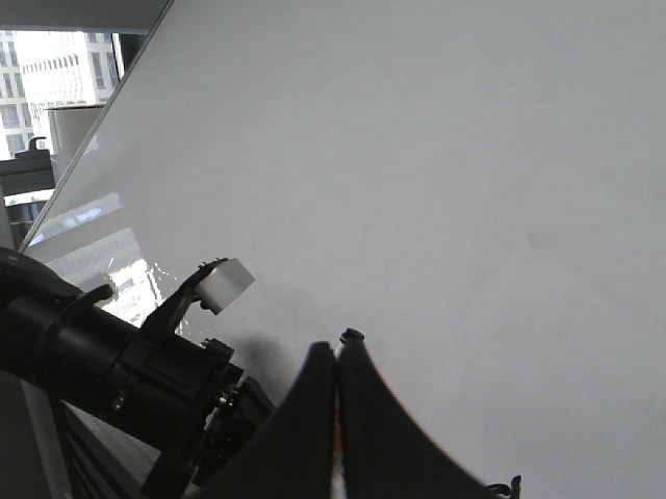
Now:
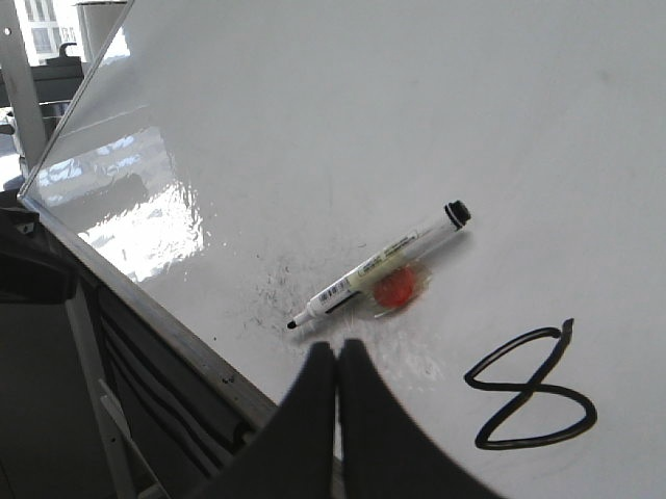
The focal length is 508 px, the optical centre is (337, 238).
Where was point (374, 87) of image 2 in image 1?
[333, 228]
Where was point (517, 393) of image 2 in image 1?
out of view
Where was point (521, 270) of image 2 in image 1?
[472, 423]
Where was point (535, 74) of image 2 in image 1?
[472, 232]
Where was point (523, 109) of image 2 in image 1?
[464, 264]
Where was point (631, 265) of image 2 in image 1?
[565, 425]
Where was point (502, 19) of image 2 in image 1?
[441, 177]
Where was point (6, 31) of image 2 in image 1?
out of view
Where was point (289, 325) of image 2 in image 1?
hidden
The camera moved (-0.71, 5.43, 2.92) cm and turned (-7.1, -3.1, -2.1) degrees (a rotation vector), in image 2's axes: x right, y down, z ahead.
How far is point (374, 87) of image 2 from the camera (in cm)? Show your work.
Match in image 1: (333, 228)
Lens distortion: small
Without the rotation = (333, 228) rotated by (7.1, 3.1, 2.1) degrees = (362, 165)
Disparity in y = 165 − 87 = 78 px
Pixels from centre = 165 − 238 = -73 px
Depth = (focal length × move down − pixels from centre × move ahead) / disparity = (508 × 5.43 − (-73) × 2.92) / 78 = (2758.44 − (-213.16)) / 78 = 2971.6 / 78 = 38.1 cm
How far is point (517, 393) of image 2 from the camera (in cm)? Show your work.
Match in image 1: out of view, so can't triangulate
Depth ≈ 24.6 cm
